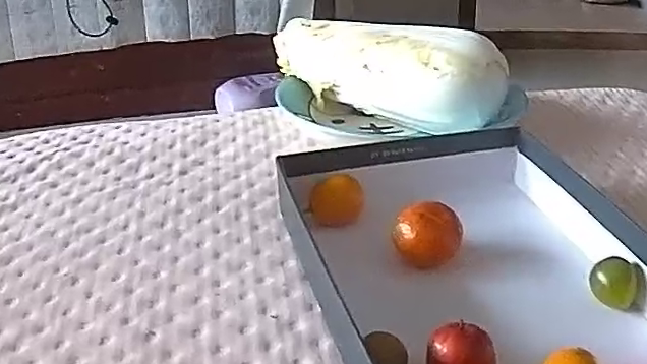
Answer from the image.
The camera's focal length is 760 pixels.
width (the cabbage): 7.4 cm
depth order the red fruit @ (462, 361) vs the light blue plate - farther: The light blue plate
